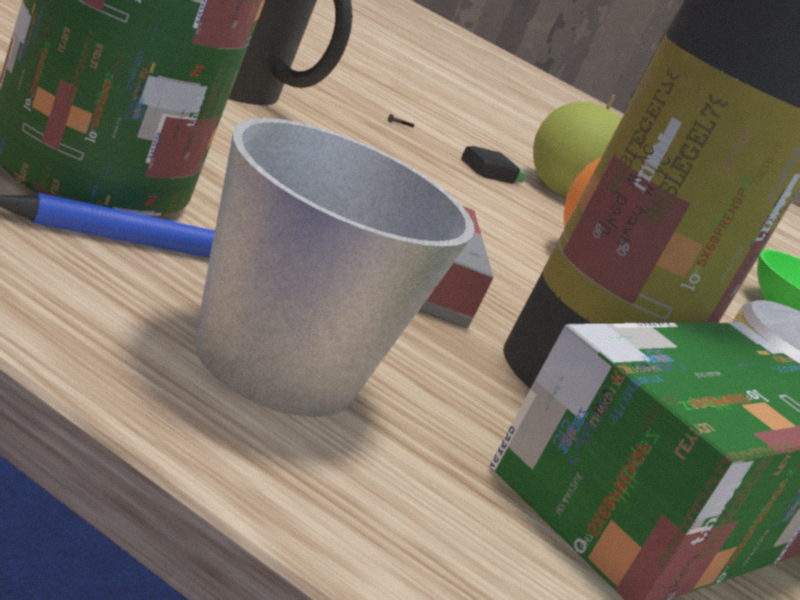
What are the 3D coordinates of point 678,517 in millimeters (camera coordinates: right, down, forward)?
(86, 67, 349)

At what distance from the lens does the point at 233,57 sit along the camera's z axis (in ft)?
1.454

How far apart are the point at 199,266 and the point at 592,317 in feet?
0.522

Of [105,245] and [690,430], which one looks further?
[105,245]

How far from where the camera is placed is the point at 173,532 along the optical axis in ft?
1.050

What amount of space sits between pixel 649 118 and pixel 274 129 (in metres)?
0.148

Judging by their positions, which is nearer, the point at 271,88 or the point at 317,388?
the point at 317,388

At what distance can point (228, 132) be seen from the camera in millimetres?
605

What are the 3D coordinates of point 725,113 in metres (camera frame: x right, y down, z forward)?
(0.121, -0.069, 0.417)

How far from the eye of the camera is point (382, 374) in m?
0.431

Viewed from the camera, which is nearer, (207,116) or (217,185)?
(207,116)

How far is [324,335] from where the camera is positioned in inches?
14.12

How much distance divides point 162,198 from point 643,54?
3.702m

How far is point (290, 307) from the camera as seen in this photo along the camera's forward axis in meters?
0.353

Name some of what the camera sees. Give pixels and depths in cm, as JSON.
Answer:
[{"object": "marker", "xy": [110, 223], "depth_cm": 42.9}, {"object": "cup", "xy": [316, 267], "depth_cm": 34.4}]

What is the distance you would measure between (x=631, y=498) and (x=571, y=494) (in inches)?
0.92

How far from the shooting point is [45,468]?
33.7 cm

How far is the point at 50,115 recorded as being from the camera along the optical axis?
16.78 inches
